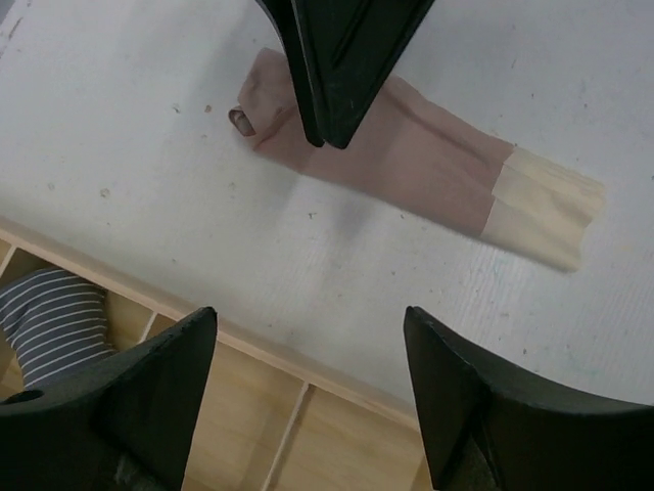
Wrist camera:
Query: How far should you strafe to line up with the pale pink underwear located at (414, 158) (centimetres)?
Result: right 7.3
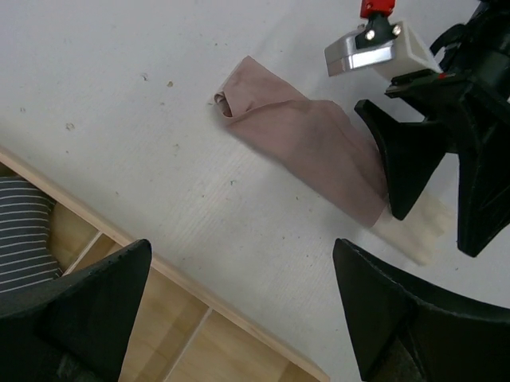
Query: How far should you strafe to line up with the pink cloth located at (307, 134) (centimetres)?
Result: right 6.1
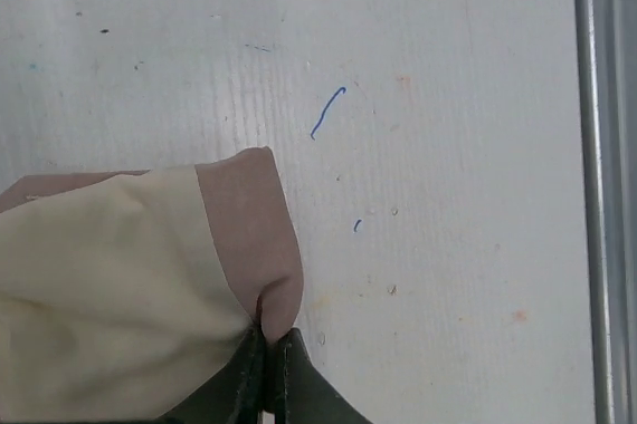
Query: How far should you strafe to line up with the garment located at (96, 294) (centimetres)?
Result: left 5.1
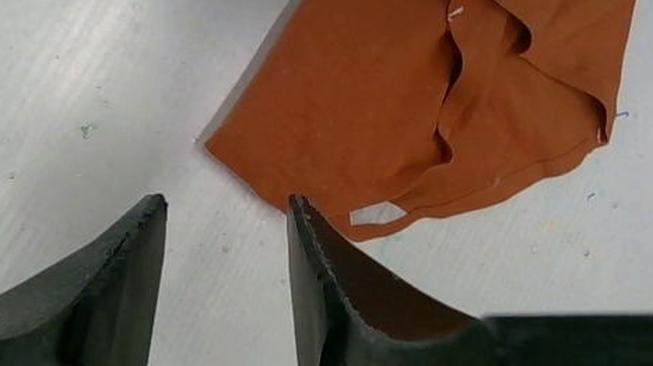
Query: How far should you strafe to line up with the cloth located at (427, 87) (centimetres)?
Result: right 8.6
